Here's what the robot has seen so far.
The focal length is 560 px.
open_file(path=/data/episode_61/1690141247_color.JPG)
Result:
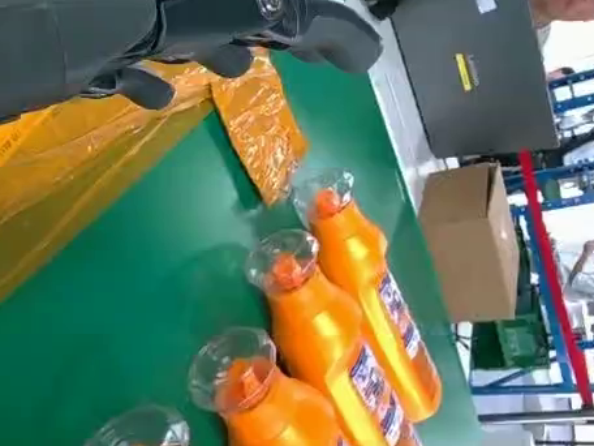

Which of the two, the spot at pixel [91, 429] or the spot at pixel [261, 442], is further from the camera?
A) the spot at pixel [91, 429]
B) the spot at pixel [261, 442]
B
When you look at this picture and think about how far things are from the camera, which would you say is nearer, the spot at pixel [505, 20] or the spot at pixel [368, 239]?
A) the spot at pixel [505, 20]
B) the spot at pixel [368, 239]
B
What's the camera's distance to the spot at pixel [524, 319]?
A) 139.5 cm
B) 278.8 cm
B
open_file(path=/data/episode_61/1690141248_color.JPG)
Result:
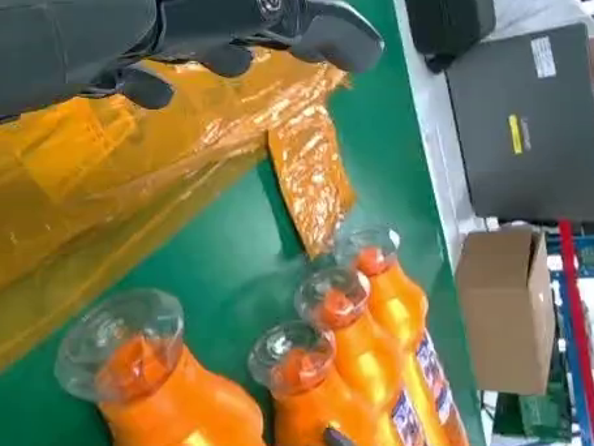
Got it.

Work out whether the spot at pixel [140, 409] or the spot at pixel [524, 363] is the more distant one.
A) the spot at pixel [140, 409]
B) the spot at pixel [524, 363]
B
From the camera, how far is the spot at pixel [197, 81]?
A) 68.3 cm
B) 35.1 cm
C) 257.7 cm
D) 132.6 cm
B
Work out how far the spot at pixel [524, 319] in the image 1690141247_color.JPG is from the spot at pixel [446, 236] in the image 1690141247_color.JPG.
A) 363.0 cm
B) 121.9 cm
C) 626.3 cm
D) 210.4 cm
D
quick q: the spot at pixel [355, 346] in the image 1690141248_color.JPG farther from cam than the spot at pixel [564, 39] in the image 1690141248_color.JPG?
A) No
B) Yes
A
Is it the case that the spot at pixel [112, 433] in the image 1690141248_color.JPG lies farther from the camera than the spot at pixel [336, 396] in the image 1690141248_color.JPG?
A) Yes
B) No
B
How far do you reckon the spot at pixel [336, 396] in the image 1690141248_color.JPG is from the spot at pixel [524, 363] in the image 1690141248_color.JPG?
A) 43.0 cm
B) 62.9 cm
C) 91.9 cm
B
